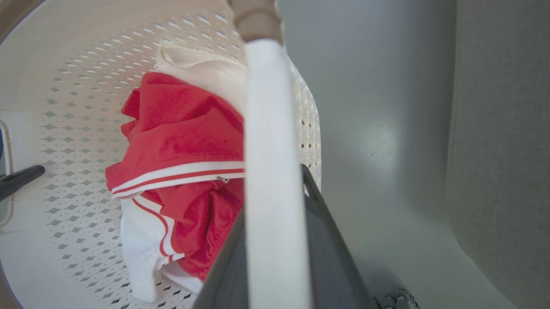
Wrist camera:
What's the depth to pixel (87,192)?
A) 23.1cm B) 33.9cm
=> A
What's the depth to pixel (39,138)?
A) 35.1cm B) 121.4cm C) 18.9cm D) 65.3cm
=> C
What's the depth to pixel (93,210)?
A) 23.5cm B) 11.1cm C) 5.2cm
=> A
